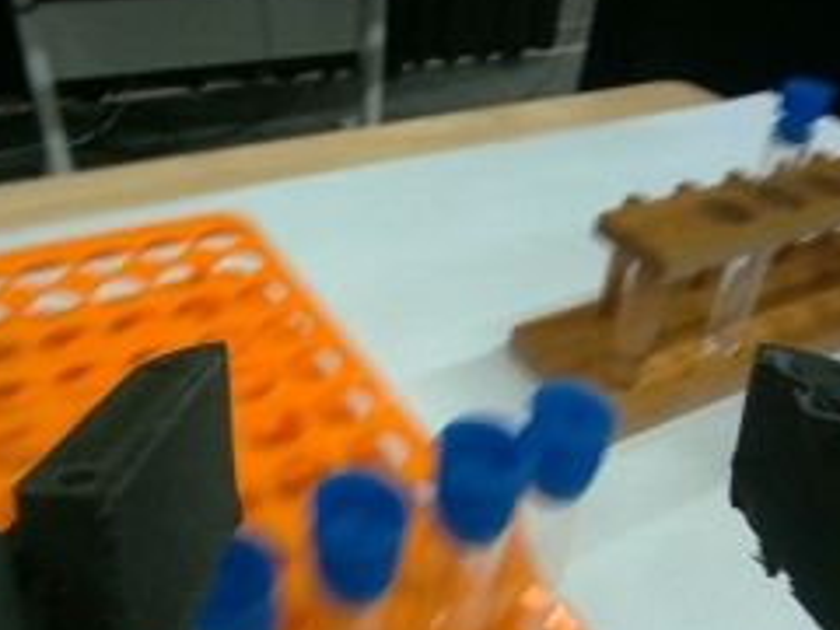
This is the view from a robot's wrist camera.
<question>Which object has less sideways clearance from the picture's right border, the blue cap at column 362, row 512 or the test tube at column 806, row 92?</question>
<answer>the test tube</answer>
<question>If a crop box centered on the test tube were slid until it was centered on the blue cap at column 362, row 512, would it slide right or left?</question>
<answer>left</answer>
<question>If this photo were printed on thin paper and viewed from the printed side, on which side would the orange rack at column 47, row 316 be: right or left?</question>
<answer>left</answer>
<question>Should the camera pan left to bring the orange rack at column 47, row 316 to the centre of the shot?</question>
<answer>yes</answer>
